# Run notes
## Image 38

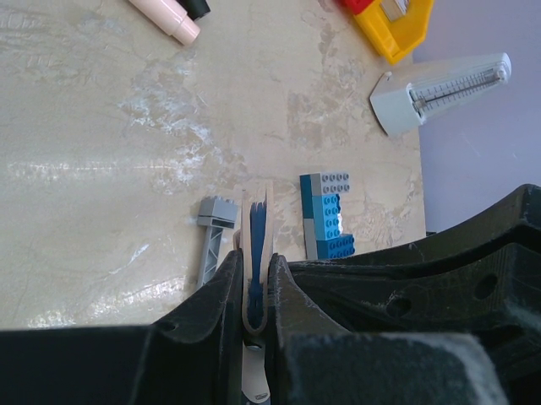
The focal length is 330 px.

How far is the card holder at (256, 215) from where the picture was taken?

About 0.15 meters.

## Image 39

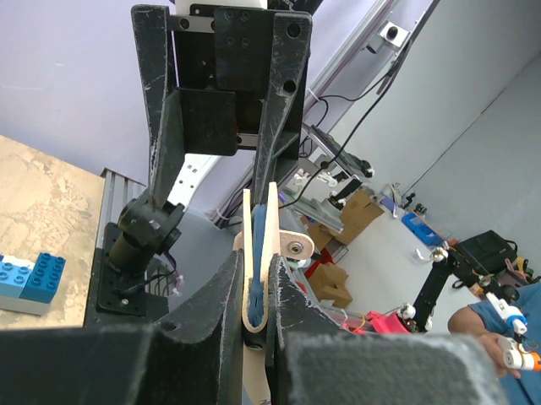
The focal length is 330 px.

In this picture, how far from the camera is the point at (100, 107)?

About 0.66 meters.

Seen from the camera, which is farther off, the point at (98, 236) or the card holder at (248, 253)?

The point at (98, 236).

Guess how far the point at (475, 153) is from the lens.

About 2.78 meters.

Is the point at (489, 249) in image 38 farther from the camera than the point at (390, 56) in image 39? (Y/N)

N.

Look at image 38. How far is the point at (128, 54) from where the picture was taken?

About 0.33 meters.

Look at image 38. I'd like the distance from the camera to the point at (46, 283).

About 0.29 meters.

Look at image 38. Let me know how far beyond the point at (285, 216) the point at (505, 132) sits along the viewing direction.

About 0.15 meters.

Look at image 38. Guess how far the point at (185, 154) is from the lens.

About 0.37 meters.

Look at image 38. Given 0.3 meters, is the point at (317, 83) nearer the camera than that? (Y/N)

N.

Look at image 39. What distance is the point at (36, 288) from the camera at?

About 0.38 meters.

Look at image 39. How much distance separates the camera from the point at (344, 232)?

About 3.05 meters.

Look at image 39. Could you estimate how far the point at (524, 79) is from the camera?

About 2.73 meters.

